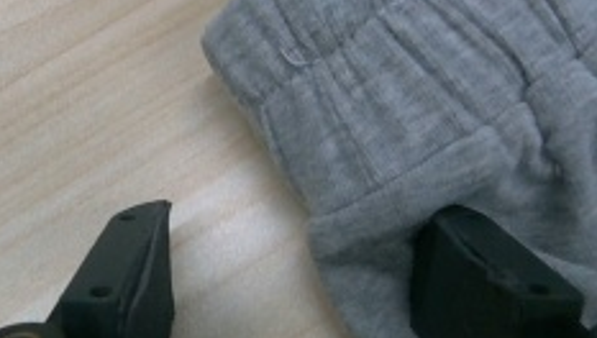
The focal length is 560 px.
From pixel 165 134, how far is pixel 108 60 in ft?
0.078

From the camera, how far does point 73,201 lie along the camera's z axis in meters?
0.118

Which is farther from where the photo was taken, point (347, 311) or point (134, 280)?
point (347, 311)

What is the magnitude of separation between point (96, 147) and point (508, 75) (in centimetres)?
8.5

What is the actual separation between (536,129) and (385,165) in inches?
1.06

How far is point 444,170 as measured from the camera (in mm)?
93

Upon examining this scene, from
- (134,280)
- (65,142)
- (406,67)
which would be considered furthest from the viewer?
(65,142)

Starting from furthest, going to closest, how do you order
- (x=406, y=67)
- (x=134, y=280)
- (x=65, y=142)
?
(x=65, y=142), (x=406, y=67), (x=134, y=280)

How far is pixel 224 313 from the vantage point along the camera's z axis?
0.113 metres

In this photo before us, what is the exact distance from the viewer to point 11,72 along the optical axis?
0.127 m

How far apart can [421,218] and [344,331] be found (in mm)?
28

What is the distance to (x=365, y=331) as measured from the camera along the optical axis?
97mm

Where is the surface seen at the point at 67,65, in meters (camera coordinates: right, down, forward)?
(-0.055, -0.025, 0.129)

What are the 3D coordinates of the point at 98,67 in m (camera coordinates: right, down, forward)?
(-0.047, -0.024, 0.129)

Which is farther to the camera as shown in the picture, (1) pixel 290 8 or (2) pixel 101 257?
(1) pixel 290 8

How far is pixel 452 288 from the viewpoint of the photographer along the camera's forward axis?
0.084 metres

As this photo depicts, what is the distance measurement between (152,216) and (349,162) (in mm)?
34

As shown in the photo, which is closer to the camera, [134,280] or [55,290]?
[134,280]

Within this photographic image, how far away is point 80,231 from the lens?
11.6 centimetres

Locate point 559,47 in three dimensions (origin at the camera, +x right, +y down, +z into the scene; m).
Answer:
(0.045, -0.021, 0.103)

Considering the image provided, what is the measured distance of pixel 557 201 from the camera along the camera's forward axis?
10.1cm

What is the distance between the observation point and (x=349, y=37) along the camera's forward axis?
9.9 centimetres

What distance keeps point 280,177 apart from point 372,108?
3.4cm
